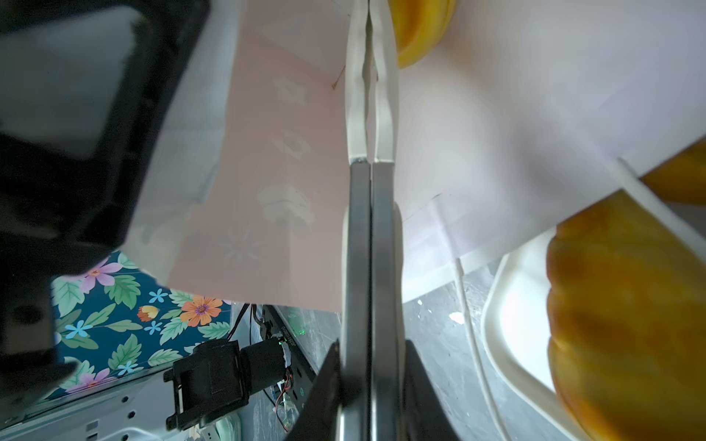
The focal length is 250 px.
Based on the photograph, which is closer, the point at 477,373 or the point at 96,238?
the point at 96,238

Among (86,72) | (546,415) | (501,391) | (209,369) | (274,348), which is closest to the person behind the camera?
(86,72)

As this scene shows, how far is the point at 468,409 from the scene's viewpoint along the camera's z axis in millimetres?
189

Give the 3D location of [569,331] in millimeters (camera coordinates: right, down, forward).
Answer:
(82, 46, 102)

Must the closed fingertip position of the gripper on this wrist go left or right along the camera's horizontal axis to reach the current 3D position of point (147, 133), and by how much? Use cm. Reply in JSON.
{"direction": "left", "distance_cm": 5.7}

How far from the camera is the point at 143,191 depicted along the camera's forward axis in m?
0.07

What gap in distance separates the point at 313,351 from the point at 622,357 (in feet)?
1.15

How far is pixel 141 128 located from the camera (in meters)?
0.06

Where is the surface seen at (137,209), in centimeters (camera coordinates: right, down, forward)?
(-7.0, -0.1, 7.5)

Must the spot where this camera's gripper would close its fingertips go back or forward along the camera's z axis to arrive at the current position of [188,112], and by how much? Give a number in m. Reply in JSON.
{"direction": "back", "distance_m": 0.024}

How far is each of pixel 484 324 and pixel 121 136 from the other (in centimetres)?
19.7

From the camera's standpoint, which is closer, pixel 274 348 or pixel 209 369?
pixel 209 369

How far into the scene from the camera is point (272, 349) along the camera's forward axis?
38.4 centimetres

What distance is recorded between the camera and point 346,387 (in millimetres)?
65

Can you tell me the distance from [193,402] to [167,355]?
433 millimetres

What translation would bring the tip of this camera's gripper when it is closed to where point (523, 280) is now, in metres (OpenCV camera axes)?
(0.098, -0.011, 0.062)

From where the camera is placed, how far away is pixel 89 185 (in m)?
0.07

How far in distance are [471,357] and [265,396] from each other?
0.47 metres

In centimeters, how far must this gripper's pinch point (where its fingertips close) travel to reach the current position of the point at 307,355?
33.0

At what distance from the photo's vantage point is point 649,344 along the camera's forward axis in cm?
8.0

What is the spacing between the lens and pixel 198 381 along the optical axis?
303 millimetres

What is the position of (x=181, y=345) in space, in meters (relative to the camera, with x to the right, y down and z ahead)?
(-0.468, 0.307, 0.614)

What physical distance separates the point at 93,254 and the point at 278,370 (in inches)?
14.69

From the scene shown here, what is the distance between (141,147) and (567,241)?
159 mm

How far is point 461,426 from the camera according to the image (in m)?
0.19

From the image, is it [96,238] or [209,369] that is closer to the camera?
[96,238]

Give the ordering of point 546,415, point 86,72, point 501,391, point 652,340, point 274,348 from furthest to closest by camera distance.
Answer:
1. point 274,348
2. point 501,391
3. point 546,415
4. point 652,340
5. point 86,72
